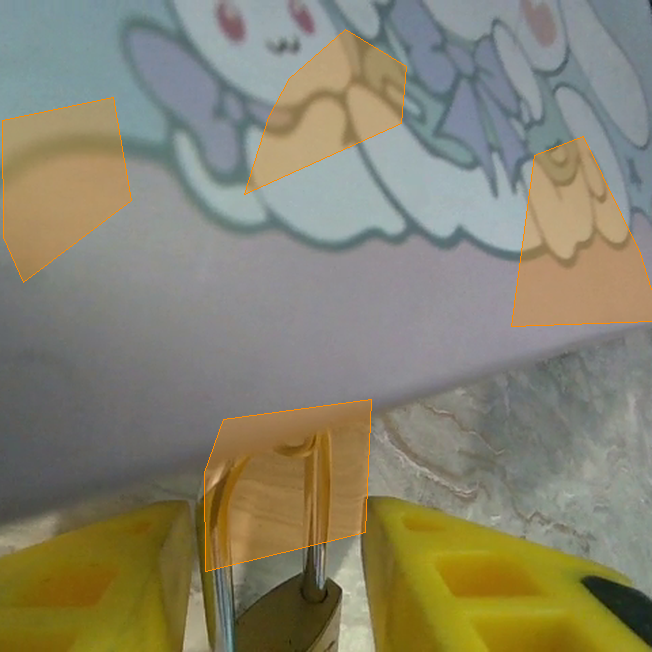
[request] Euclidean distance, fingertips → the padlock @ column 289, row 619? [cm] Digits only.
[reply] 3
